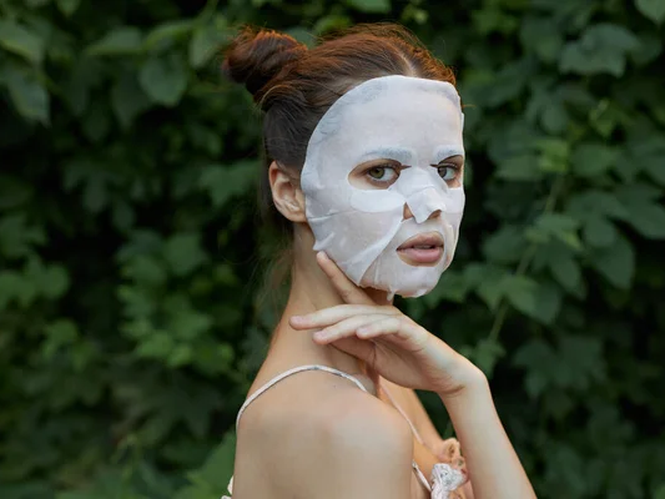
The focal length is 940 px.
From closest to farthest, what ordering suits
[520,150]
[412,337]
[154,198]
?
[412,337] < [520,150] < [154,198]

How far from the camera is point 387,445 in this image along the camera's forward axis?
1.37 m

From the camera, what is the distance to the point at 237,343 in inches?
118

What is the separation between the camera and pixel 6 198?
3.05 m

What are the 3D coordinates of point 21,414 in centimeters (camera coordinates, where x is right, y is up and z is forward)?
(-105, -56, 320)

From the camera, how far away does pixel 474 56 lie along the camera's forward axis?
2.80m

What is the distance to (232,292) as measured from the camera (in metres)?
3.01

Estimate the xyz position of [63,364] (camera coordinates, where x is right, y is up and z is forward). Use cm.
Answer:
(-89, -38, 313)

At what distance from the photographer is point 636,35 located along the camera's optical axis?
2.67 m

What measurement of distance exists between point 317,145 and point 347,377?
0.37 m

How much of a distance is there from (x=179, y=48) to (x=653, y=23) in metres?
1.35

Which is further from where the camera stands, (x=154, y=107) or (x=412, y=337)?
(x=154, y=107)

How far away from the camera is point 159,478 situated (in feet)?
8.78

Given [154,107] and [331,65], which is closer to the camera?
[331,65]

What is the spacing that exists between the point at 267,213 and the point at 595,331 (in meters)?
1.56

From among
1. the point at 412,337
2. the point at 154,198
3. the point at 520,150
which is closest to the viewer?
the point at 412,337

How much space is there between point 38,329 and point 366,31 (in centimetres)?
187

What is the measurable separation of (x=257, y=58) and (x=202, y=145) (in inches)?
50.0

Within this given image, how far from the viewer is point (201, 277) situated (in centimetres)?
292

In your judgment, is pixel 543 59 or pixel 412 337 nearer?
pixel 412 337

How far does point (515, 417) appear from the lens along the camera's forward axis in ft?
9.45

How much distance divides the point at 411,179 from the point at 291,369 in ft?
1.17

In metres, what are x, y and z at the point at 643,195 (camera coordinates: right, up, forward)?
(0.84, 0.15, 2.56)
